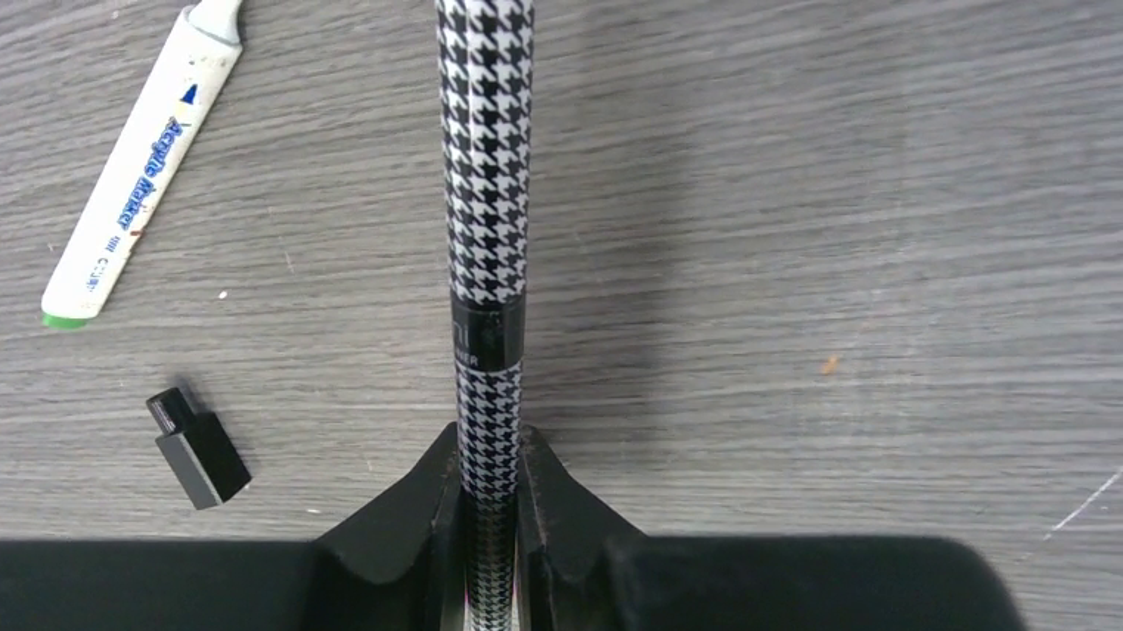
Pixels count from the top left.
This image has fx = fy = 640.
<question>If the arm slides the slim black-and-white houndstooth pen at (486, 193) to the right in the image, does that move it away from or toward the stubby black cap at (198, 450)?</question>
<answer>away from</answer>
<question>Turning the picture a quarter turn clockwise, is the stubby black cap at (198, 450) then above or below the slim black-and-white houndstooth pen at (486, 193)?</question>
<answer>above</answer>
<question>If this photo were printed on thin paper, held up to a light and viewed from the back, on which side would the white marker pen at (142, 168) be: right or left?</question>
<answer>right</answer>
